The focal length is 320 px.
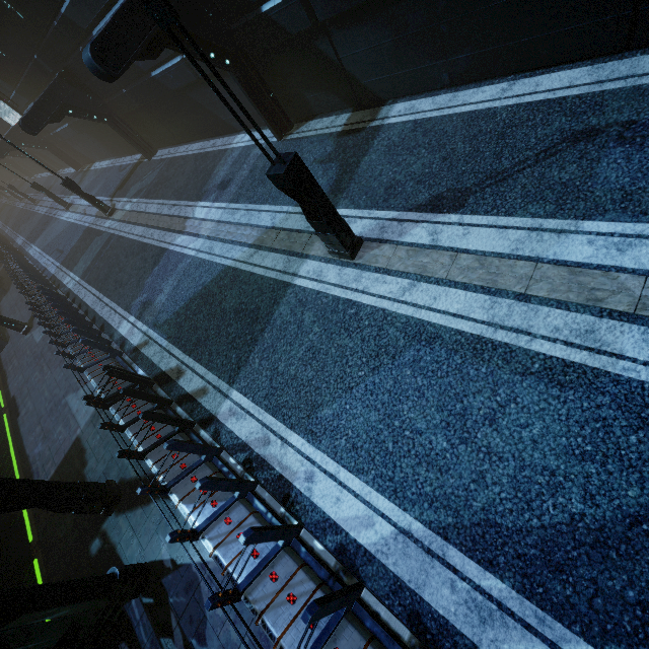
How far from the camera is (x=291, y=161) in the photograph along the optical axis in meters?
5.30

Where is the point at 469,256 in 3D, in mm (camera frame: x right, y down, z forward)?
(2527, -1197, 5676)

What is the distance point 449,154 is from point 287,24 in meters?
5.49

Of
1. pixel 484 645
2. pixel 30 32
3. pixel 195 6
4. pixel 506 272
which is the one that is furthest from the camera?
pixel 30 32

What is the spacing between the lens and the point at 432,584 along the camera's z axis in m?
4.02

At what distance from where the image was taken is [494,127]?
6.66m

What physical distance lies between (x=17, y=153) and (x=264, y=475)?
49.2 metres

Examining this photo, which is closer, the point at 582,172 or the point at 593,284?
the point at 593,284

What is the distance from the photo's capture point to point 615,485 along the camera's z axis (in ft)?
11.7

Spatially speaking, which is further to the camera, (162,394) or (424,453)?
(162,394)

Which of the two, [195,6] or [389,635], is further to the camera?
[195,6]

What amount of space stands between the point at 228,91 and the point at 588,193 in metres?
5.60

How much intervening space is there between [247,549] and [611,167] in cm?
814

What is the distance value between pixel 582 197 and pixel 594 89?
245 centimetres

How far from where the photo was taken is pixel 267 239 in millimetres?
9148

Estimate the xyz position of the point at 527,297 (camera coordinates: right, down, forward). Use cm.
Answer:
(308, -41, 492)

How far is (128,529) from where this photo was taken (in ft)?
23.4

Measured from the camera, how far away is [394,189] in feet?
24.2

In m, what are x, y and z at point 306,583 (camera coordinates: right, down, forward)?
(-0.24, 3.54, 4.43)

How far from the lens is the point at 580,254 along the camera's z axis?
189 inches

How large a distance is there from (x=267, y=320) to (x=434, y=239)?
4.08 m

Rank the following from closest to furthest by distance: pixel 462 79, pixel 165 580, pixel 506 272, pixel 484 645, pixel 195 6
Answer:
pixel 484 645
pixel 506 272
pixel 165 580
pixel 462 79
pixel 195 6

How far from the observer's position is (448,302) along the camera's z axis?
5523 mm
